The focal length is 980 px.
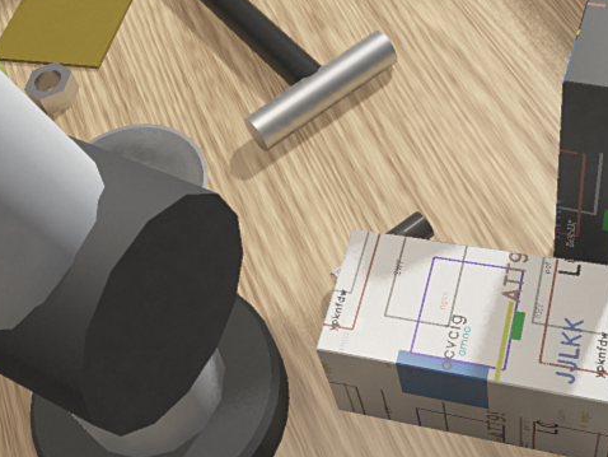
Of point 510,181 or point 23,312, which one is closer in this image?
point 23,312

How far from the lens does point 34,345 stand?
1.230 ft

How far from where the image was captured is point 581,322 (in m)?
0.464

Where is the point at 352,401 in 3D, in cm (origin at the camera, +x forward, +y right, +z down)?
(52.7, 2.6, 9.3)

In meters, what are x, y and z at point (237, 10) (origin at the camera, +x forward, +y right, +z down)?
(0.700, -0.048, -0.156)

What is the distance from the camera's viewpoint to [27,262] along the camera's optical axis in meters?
0.348

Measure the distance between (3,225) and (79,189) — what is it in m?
0.044

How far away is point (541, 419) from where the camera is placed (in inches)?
18.78

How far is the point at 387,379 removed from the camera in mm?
489

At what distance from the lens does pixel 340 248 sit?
0.603 m

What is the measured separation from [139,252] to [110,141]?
0.297 m

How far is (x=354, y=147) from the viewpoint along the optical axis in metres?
0.644

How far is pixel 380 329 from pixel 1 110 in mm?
230

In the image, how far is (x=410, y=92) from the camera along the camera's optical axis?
662mm

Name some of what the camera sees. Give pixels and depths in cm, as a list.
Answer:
- nut (47,82): 72.2 cm
- hammer (263,37): 68.1 cm
- tile (68,19): 76.1 cm

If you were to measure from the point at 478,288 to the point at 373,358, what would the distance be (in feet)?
0.207
